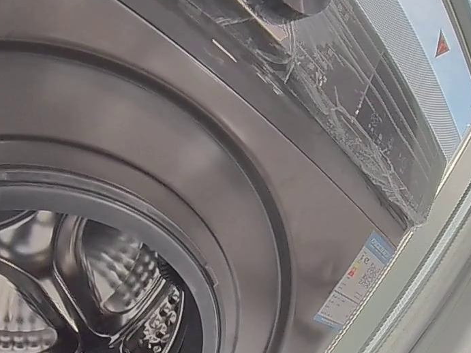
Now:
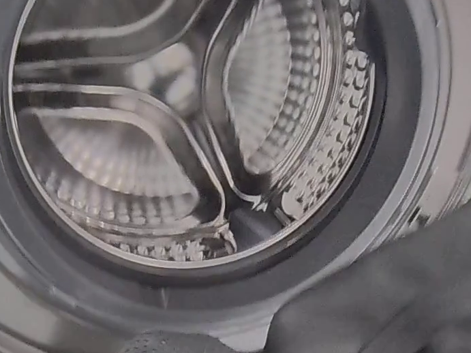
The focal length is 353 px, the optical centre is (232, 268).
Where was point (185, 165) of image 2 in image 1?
[44, 312]
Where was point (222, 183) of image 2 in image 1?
[78, 325]
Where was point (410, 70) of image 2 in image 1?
[196, 312]
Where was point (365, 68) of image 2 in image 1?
[175, 291]
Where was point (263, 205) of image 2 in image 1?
[118, 343]
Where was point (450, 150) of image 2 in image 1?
out of view
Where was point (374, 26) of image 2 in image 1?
[171, 266]
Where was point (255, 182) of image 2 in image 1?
[112, 321]
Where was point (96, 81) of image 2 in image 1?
out of view
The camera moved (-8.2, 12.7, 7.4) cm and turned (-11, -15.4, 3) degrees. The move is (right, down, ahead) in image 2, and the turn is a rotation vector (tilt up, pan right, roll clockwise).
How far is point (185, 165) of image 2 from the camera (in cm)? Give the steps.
In image 1: (44, 312)
Lens distortion: too large to triangulate
Depth: about 51.7 cm
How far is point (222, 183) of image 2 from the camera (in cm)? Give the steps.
In image 1: (78, 325)
Lens distortion: too large to triangulate
Depth: about 55.9 cm
